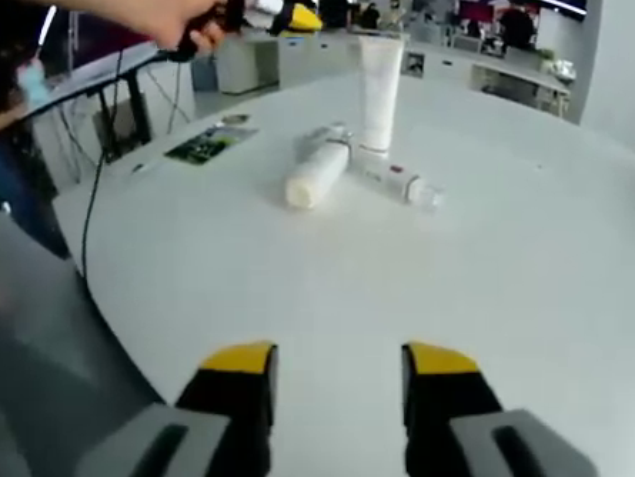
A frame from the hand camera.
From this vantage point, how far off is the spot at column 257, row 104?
roughly 69 centimetres
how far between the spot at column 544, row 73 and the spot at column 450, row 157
roughly 310 centimetres
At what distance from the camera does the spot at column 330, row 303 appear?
roughly 25 centimetres
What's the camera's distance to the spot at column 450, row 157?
roughly 45 centimetres
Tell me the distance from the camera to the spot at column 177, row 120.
roughly 185 centimetres
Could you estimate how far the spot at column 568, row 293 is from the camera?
roughly 23 centimetres
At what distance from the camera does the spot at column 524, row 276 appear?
roughly 25 centimetres
